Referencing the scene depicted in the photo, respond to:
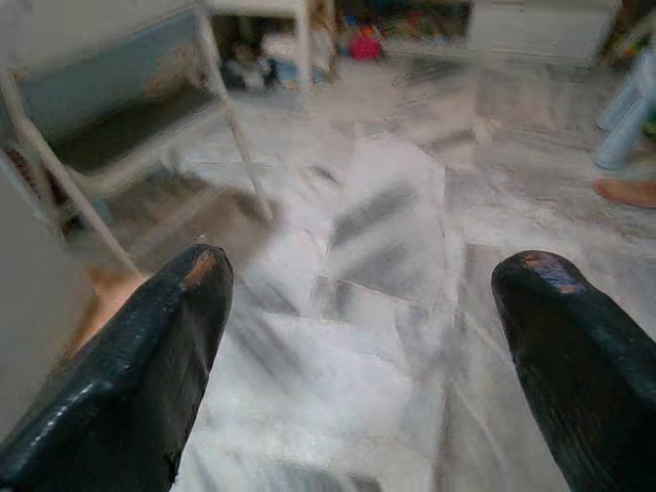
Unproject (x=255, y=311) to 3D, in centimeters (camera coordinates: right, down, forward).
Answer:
(-16.5, 16.5, 98.1)

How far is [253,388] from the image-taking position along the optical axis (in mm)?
855

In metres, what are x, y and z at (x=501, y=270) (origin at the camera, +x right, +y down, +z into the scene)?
(0.041, 0.007, 0.096)

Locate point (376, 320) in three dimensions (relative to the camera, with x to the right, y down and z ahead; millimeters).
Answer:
(116, 182, 957)

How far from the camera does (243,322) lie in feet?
3.150

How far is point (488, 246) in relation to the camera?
110.1 cm

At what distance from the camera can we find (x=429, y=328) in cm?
93.9

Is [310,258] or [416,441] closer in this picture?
[416,441]

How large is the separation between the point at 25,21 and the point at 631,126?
145.5 centimetres

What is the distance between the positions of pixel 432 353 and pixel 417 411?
0.435 ft

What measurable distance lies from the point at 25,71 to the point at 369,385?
0.798 meters

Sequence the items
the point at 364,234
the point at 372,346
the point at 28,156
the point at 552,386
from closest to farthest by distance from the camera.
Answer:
the point at 552,386 → the point at 28,156 → the point at 372,346 → the point at 364,234

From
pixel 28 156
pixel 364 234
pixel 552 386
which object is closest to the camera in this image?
pixel 552 386

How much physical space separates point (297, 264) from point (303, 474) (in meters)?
0.484

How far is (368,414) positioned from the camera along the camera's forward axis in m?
0.818

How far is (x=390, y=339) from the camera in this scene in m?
0.922

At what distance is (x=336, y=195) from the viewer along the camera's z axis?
1.256 meters

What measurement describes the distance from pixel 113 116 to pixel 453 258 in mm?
848

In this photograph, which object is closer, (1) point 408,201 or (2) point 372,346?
(2) point 372,346

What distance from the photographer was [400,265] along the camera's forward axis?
106.3 cm

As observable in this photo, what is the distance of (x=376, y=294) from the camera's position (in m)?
1.005

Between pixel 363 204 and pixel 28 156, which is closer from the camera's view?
pixel 28 156

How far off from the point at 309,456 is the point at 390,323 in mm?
329
